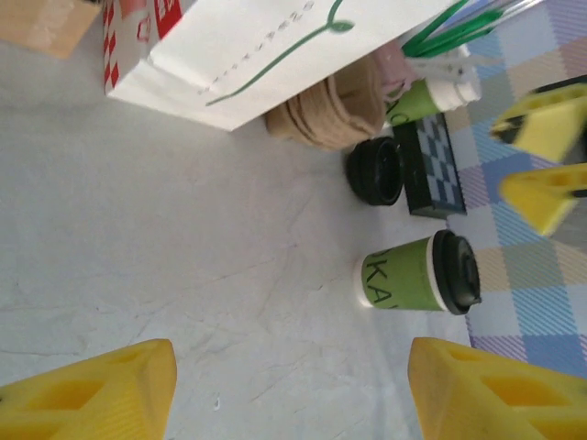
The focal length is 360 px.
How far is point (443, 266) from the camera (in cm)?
34.9
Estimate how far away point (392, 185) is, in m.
0.49
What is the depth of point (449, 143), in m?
0.73
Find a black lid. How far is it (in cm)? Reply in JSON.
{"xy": [455, 263], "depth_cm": 35.0}
